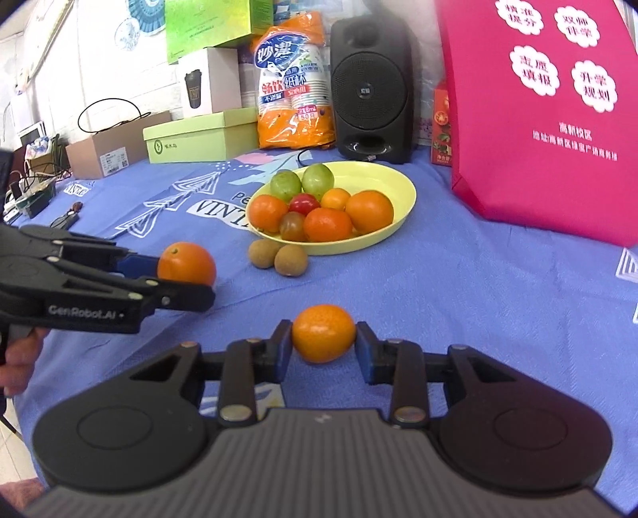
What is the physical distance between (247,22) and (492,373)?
63.6 centimetres

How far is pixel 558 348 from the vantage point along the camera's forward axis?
0.488 feet

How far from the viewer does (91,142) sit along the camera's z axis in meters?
0.569

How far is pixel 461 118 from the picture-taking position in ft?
0.893

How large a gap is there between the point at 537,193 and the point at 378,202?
0.184 metres

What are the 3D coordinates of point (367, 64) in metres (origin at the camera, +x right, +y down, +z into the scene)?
(0.068, -0.284, 0.375)

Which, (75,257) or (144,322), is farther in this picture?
(144,322)

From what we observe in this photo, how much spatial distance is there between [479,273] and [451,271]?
25 millimetres

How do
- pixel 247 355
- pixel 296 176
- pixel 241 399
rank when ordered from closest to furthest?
pixel 241 399 → pixel 247 355 → pixel 296 176

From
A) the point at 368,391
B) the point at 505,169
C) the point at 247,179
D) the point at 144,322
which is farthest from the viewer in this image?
the point at 247,179

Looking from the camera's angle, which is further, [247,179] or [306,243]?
[247,179]

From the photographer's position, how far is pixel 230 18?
437 millimetres

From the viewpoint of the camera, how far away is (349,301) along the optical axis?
0.702 feet

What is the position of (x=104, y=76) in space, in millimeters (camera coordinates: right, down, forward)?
(-887, -726, 792)

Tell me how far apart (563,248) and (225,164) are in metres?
0.537

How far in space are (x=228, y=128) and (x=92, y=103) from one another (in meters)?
1.065

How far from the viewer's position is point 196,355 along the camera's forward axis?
79mm

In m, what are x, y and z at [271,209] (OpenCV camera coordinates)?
(-0.050, -0.045, 0.292)

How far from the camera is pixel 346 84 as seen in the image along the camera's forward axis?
40.8 centimetres

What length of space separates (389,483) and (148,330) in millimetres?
220

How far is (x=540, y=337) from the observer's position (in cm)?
16.0

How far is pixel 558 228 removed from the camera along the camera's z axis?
0.253 m

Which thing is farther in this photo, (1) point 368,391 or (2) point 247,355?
(1) point 368,391
